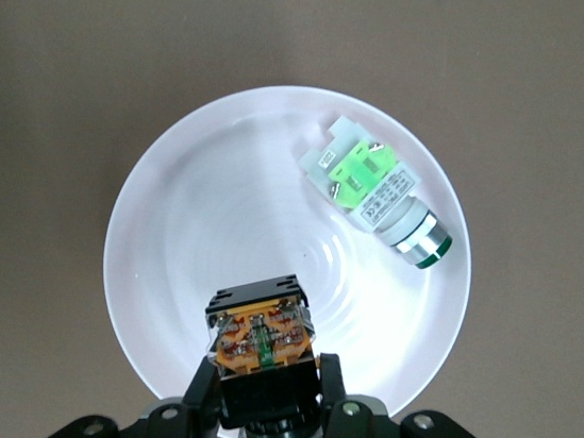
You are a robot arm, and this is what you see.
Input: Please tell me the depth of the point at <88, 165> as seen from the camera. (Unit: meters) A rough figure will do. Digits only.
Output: 0.22
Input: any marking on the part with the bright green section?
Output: It has a white label with dark printed text on its side.
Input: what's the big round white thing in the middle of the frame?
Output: a plate or shallow dish
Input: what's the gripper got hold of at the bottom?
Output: a black, clear-cased electrical part with orange insides, looks like a relay
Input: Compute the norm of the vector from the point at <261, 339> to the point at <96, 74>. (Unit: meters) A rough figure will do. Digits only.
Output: 0.16
